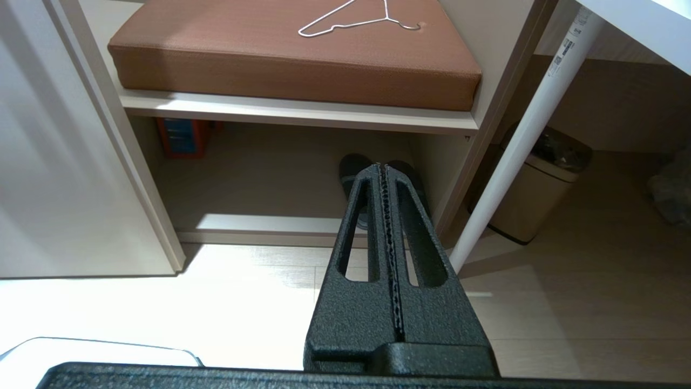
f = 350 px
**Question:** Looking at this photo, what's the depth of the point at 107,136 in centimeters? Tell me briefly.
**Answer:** Looks like 55.5 cm.

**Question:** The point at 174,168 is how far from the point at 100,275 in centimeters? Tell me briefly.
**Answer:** Somewhere around 34.2 cm.

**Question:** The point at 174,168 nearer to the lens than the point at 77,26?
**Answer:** No.

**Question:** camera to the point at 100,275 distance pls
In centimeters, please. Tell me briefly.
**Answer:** Looks like 82.6 cm.

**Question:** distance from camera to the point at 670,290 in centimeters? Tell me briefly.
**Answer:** Close to 94.2 cm.

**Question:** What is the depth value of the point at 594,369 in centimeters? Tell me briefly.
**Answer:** Around 78.5 cm.

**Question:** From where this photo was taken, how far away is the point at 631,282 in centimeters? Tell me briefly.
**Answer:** 95.0 cm.

